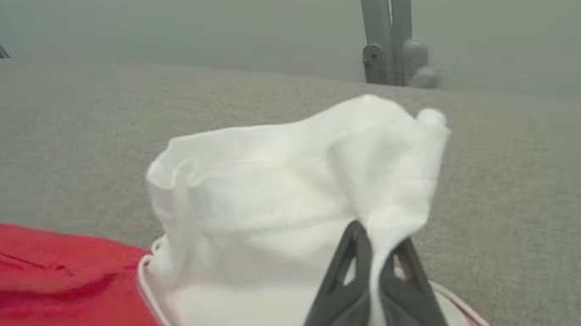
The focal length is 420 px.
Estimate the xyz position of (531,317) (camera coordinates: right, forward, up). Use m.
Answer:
(0.118, 0.184, -0.076)

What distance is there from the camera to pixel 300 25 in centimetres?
51.8

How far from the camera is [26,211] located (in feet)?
1.111

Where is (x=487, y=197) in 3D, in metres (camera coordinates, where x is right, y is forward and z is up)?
(0.121, 0.241, -0.021)

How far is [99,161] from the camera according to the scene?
363mm

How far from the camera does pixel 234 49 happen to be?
600mm

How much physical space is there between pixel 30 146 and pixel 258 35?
288mm

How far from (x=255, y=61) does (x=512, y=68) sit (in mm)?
335

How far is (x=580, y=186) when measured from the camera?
9.09 inches

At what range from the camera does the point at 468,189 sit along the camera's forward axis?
0.250 meters

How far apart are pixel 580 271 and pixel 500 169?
0.082 metres

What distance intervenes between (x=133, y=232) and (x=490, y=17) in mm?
365

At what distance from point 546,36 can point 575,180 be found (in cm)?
20.0

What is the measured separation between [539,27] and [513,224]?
24.3 centimetres

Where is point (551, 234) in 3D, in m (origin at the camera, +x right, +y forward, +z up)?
(0.147, 0.213, -0.040)

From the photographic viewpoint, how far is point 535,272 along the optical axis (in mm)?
199

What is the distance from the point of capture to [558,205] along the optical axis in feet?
0.738

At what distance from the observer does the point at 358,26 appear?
47.6cm
